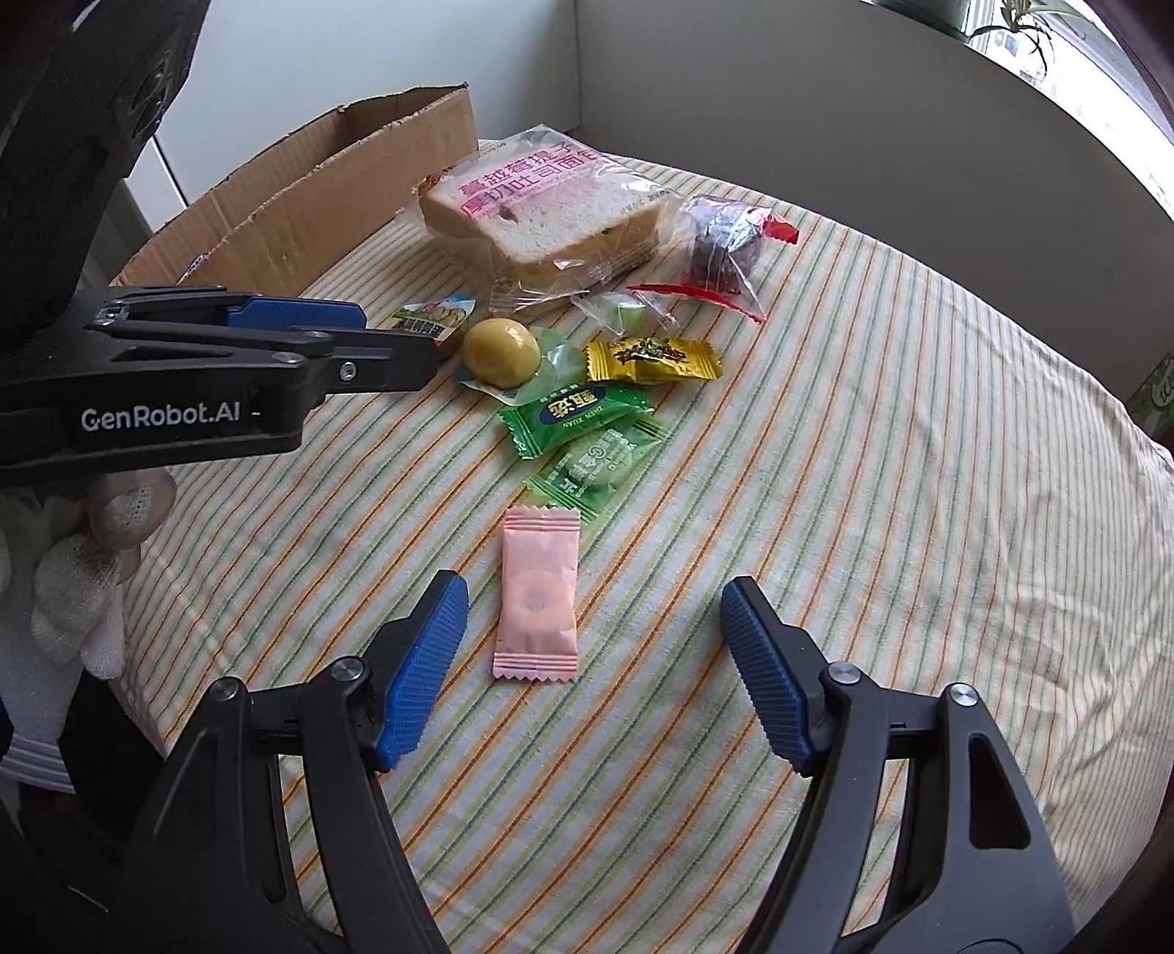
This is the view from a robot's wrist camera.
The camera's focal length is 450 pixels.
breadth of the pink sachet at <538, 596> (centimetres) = 2.0
